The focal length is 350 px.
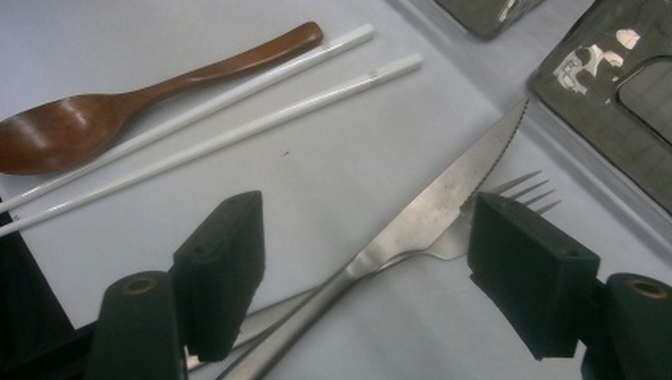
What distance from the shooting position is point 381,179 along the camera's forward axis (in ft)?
0.596

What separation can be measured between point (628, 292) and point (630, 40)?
132 millimetres

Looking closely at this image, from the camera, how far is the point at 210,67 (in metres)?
0.190

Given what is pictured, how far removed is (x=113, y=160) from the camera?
182 mm

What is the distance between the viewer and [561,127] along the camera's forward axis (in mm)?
191

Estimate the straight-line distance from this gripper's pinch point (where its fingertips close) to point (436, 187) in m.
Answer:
0.065

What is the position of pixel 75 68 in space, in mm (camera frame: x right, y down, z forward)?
(-151, -71, 198)

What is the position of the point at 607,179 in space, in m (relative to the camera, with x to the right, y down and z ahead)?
(0.146, -0.006, 0.183)

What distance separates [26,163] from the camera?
0.166 meters

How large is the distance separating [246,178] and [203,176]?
0.023 metres

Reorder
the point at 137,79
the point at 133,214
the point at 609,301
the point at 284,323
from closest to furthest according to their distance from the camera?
the point at 609,301
the point at 284,323
the point at 133,214
the point at 137,79

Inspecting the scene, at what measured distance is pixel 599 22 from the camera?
5.80 inches

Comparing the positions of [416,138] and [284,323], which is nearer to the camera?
[284,323]

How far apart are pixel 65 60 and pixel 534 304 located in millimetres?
257

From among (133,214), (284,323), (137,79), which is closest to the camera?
(284,323)

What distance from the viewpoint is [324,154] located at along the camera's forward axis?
185mm

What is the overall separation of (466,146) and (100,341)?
0.180 metres

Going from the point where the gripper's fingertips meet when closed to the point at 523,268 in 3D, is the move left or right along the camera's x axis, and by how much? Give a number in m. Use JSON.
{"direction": "right", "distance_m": 0.034}

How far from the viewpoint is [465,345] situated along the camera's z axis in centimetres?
15.8

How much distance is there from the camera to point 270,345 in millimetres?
149

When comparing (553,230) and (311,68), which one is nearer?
(553,230)

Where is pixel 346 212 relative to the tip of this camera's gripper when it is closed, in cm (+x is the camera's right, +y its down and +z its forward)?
(-0.3, 0.3, 6.4)

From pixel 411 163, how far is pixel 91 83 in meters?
0.187

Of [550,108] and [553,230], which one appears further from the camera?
[550,108]

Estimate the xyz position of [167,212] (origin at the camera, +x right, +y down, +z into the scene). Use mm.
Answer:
(-85, 11, 174)

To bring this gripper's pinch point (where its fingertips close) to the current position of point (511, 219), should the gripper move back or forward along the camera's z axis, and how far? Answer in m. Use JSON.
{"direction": "back", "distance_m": 0.030}

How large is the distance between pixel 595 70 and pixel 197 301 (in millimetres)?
191
